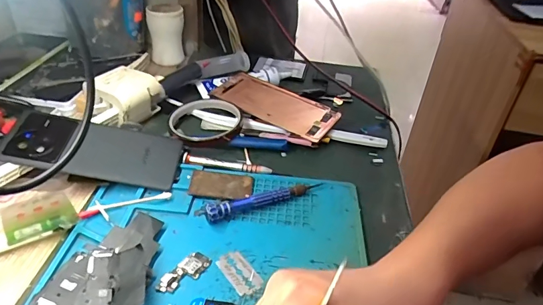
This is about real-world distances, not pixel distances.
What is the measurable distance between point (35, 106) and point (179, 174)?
0.698 ft

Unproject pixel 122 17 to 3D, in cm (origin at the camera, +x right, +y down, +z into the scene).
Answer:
(-21.3, -19.3, 57.7)

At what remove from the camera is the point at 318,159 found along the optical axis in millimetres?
453

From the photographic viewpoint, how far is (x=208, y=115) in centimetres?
49.3

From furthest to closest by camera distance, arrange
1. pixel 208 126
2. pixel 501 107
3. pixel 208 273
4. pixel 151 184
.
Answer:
pixel 501 107 → pixel 208 126 → pixel 151 184 → pixel 208 273

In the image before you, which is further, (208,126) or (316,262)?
(208,126)

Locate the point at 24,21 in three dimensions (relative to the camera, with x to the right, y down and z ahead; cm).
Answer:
(-39.6, -21.1, 64.7)

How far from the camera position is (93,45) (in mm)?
581

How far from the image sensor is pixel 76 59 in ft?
1.90

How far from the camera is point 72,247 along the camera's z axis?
12.72 inches

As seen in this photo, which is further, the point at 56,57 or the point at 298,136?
the point at 56,57

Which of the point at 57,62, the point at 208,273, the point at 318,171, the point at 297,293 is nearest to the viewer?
the point at 297,293

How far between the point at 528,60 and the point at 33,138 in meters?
0.75

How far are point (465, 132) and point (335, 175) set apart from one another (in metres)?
0.64

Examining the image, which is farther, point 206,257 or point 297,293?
point 206,257

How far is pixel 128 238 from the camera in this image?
32.7 cm

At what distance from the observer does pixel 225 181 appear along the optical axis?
1.310ft

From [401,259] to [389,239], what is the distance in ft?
0.34

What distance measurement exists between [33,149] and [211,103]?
0.655 ft

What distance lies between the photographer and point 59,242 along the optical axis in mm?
333

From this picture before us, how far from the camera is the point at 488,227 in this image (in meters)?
0.30

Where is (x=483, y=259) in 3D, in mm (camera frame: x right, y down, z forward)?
(160, 81, 305)

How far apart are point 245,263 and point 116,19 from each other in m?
0.43
